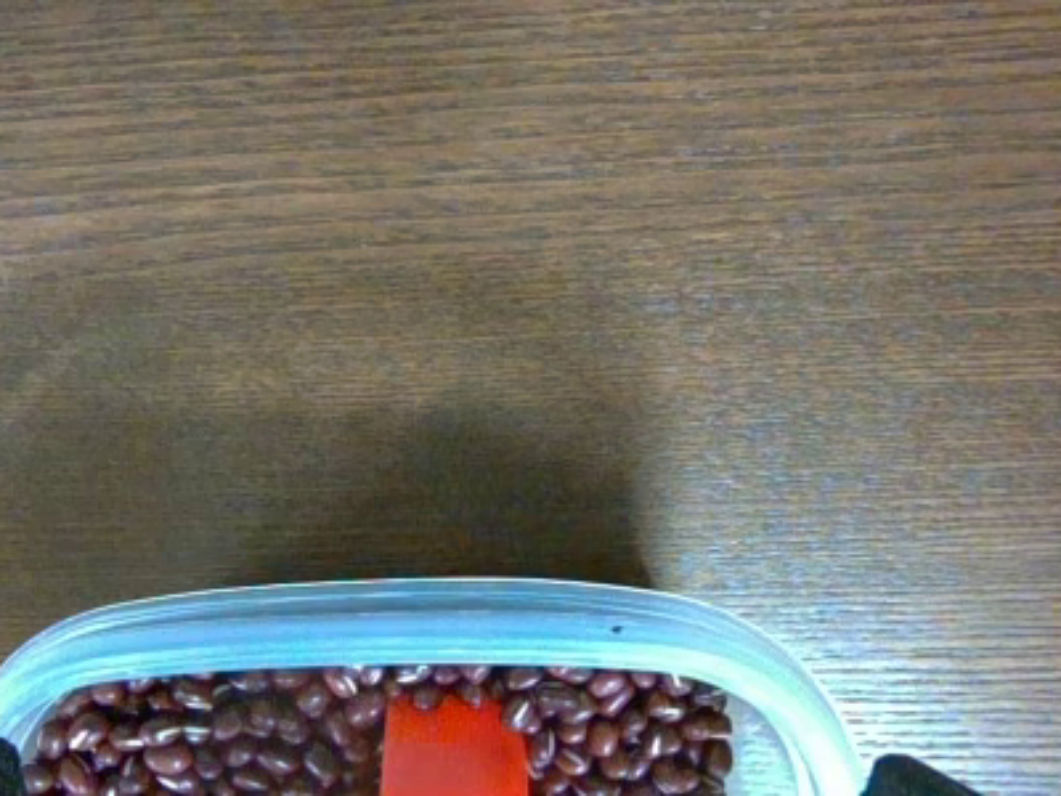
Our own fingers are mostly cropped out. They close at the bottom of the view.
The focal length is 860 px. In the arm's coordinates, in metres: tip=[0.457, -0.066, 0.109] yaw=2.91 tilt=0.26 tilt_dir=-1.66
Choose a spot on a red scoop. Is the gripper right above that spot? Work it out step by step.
Red scoop: pixel (454, 768)
Spot straight below the gripper: (462, 647)
Gap right in the image: about -0.002 m
Gap up in the image: about -0.032 m
Image right, in the arm's axes = (cos(yaw), sin(yaw)) = (cos(2.91), sin(2.91)) = (-0.973, 0.230)
Image up, in the arm's axes = (-sin(yaw), cos(yaw)) = (-0.230, -0.973)
Move = gap right * image right + gap up * image up = -0.002 * (-0.973, 0.230) + (-0.032) * (-0.230, -0.973) = (0.009, 0.031) m
Goal = tip + move = (0.457, -0.066) + (0.009, 0.031) = (0.466, -0.035) m
Distance to move = sqrt(0.009^2 + 0.031^2) = 0.032 m
Lined up (within 0.02 m)? 0.032 >= 0.02, so no
